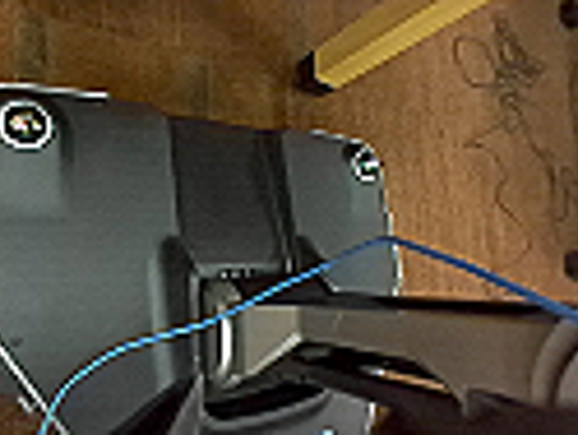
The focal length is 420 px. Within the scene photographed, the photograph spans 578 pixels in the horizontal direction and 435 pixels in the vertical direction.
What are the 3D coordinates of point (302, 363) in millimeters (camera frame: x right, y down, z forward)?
(13, 142, 409)

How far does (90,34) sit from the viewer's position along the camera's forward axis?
790 millimetres

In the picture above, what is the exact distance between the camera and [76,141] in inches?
19.13

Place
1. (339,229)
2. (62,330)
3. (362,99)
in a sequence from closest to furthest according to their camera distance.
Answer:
(62,330)
(339,229)
(362,99)

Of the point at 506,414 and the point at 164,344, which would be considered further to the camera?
the point at 164,344

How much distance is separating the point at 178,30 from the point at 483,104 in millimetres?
1209

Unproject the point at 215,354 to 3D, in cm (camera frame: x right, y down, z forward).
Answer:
(-8.1, 15.0, 45.5)

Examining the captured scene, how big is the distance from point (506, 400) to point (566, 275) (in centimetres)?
196.0

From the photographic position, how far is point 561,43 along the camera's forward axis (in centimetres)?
211.8

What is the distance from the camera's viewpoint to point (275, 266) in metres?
0.64

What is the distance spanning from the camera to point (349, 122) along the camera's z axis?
1188 mm

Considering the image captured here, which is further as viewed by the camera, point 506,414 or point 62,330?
point 62,330

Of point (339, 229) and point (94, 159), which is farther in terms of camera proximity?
point (339, 229)

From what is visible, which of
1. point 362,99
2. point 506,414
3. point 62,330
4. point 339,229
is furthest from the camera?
point 362,99

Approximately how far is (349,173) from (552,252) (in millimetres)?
1452

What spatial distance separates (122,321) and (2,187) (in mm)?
195

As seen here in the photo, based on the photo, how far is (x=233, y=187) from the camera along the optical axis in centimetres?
63.7

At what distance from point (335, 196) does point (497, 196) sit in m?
1.12

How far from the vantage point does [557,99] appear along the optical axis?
79.34 inches

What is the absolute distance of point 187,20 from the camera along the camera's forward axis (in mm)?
924

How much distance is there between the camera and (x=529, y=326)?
9.31 inches

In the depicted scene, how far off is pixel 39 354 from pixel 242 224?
0.31 metres

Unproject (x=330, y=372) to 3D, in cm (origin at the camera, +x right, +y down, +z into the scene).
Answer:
(3.7, 14.0, 38.1)
